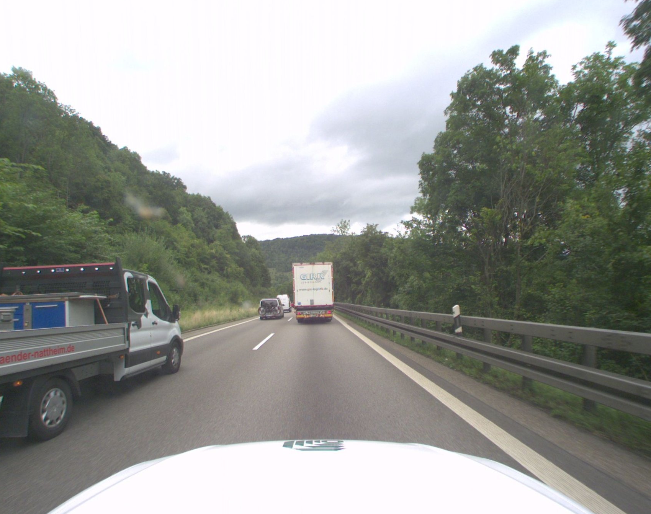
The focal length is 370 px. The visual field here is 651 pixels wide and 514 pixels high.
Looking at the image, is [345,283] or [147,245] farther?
[345,283]

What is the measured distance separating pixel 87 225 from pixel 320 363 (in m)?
13.8

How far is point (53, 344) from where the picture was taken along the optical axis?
4077 millimetres

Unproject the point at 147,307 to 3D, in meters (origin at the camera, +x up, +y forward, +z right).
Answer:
(-0.95, 6.91, -3.44)

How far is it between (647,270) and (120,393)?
1474 cm

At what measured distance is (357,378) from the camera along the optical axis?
6931mm

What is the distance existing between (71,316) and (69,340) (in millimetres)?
495

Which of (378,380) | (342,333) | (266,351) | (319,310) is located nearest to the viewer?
(378,380)

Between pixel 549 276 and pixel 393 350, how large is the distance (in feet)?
33.7

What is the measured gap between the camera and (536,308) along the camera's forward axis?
683 inches

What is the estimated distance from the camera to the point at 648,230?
12.8m

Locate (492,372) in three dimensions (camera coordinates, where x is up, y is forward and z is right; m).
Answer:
(-2.15, 6.96, 3.13)

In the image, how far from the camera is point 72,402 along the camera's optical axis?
5120 mm

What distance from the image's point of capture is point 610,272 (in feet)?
39.8

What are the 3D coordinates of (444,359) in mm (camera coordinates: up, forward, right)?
(-2393, 8715, 2784)

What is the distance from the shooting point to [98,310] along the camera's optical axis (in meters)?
5.19

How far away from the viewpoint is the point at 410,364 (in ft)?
28.0

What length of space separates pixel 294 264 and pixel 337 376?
1612 centimetres

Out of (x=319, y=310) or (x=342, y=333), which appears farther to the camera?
(x=319, y=310)

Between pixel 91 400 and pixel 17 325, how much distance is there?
172 cm

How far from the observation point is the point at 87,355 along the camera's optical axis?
15.0ft

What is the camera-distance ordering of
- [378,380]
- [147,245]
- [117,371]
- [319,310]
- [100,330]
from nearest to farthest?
[100,330], [117,371], [378,380], [319,310], [147,245]

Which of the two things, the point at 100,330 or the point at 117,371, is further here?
the point at 117,371
